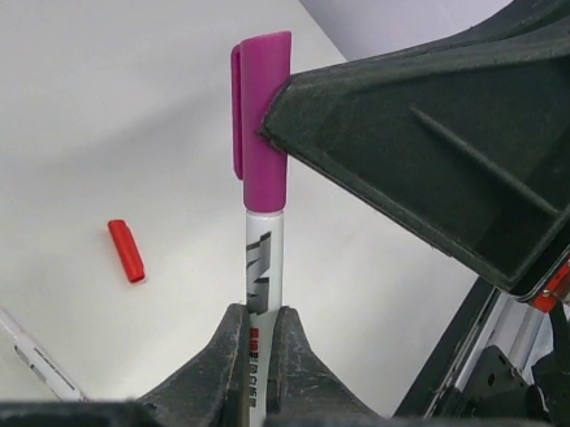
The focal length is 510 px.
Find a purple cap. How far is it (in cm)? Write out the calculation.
Pixel: (264, 176)
Endpoints: (261, 35), (261, 215)
Apparent span = 215 - 35 = 180 px
Physical span ~ 4.1 cm
Depth = focal length * physical span / apparent span = 510 * 4.1 / 180 = 11.6 cm
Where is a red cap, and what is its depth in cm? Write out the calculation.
Pixel: (125, 249)
Endpoints: (116, 219), (139, 281)
Apparent span = sqrt((139 - 116)**2 + (281 - 219)**2) = 66 px
Physical span ~ 4.4 cm
Depth = focal length * physical span / apparent span = 510 * 4.4 / 66 = 34.0 cm
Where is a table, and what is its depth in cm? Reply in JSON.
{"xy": [30, 63], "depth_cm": 35.6}
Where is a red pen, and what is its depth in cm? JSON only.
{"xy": [26, 345], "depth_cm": 27.1}
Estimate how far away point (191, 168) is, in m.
0.398
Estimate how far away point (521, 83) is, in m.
0.123
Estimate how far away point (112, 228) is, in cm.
32.7
